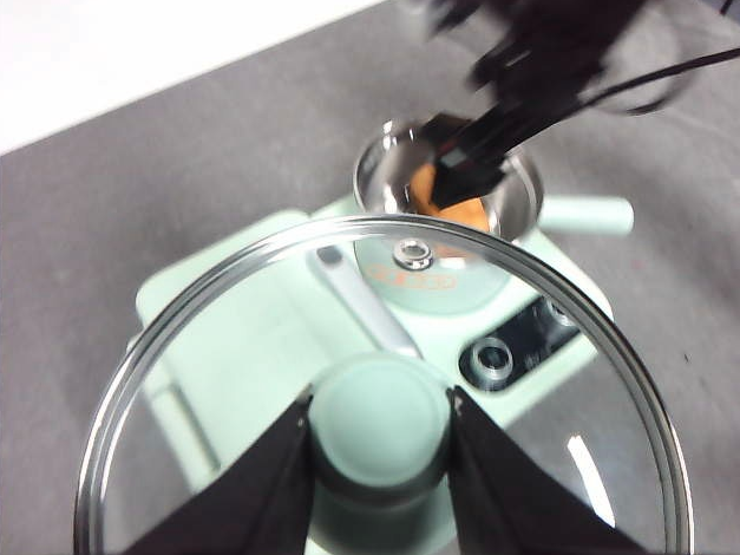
Input: From the camera, how far is the point at (x=38, y=396)? A rough figure will do.
Output: 483 millimetres
Input: Give the depth of the point at (x=77, y=208) relative to the camera. A rough figure will do.
Output: 593 millimetres
Input: If I'm looking through this camera, how far away is the point at (x=562, y=223)? A rough figure will do.
Output: 461 millimetres
Input: How much distance separates the camera from the point at (x=229, y=516)? A rough figure will do.
Output: 75 millimetres
Input: The point at (x=678, y=61) is how far from the camera? A rough figure will do.
Output: 753 millimetres
